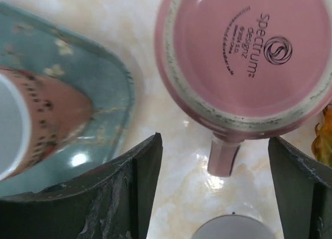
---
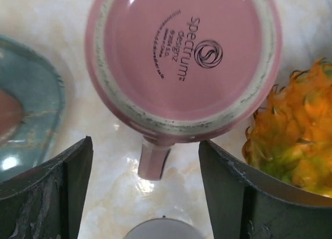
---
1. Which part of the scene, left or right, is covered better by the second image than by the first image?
right
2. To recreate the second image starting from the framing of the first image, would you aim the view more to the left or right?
right
